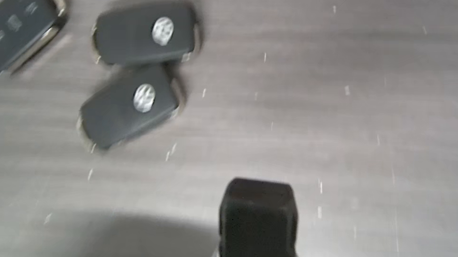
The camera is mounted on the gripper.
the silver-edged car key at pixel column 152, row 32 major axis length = 7.0 centimeters.
